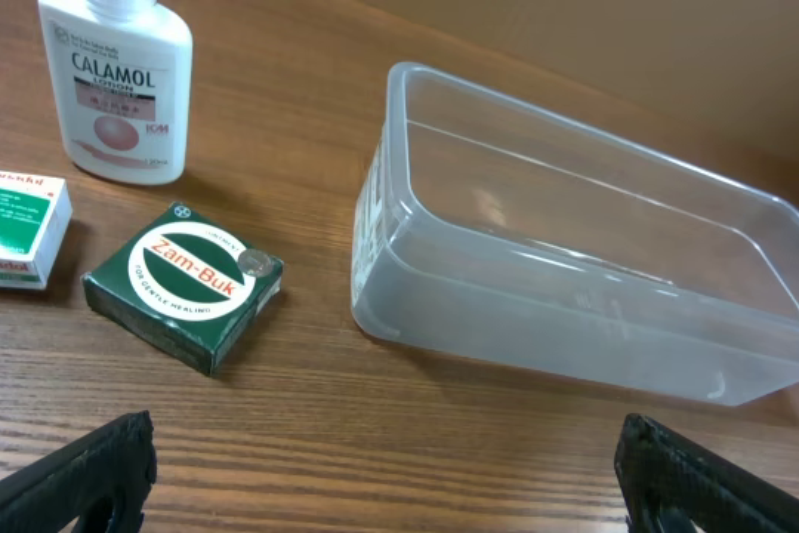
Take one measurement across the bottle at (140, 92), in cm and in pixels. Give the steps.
Physical size ≈ 6.2 cm
Edge pixels: (54, 92), (188, 92)
Size in the image = 188 − 54 = 134 px
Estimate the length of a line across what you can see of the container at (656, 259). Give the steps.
Physical size ≈ 15.2 cm
Edge pixels: (584, 377), (642, 147)
Size in the image = √((642 − 584)² + (377 − 147)²) = 237 px
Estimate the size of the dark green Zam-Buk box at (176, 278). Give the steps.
Physical size ≈ 6.5 cm
Edge pixels: (123, 247), (249, 322)
Size in the image = √((249 − 123)² + (322 − 247)²) = 147 px
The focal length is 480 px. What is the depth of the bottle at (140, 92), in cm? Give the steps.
Depth = focal length × physical size / size in the image = 480 × 6.2 / 134 = 22.2 cm
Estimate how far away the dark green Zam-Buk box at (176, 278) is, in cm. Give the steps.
Depth = focal length × physical size / size in the image = 480 × 6.5 / 147 = 21.2 cm
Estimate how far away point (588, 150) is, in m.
0.31
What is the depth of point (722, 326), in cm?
24.7
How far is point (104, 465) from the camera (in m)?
0.08
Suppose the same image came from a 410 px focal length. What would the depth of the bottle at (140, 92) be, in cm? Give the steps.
Depth = focal length × physical size / size in the image = 410 × 6.2 / 134 = 19.0 cm
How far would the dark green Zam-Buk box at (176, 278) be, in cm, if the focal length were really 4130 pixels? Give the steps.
Depth = focal length × physical size / size in the image = 4130 × 6.5 / 147 = 182.6 cm
